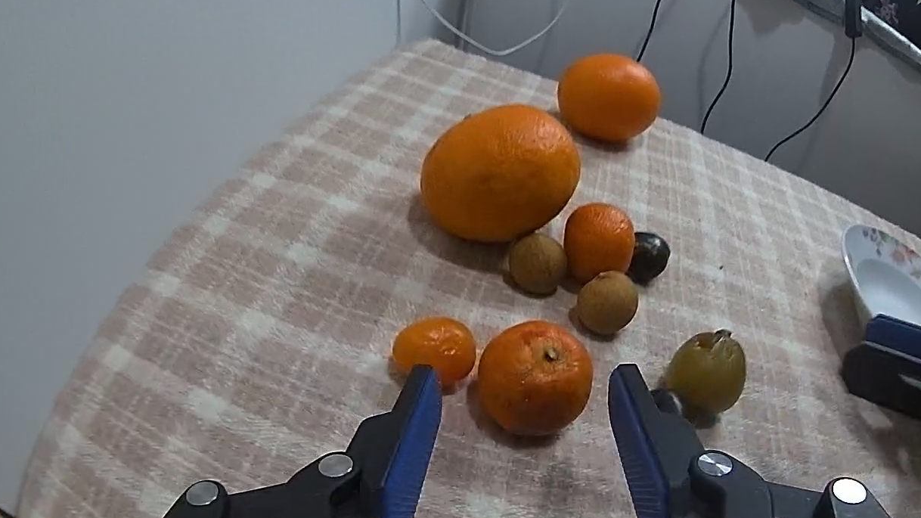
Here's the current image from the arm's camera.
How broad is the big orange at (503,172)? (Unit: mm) 70 mm
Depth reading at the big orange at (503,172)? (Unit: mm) 181 mm
